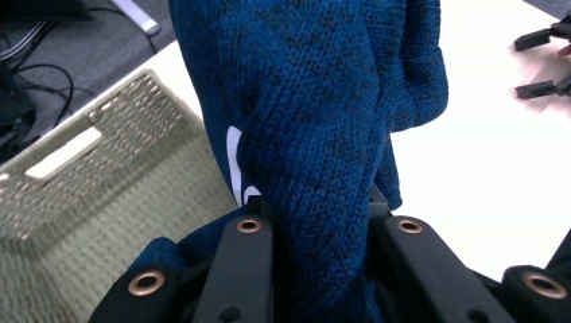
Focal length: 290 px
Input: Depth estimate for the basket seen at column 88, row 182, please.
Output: 14.7 in.
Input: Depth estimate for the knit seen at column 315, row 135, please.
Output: 3.0 in.
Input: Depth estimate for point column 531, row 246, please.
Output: 13.9 in.
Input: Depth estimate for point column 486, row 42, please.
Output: 18.4 in.
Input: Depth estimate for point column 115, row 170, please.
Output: 15.5 in.
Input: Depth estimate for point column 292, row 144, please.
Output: 2.9 in.
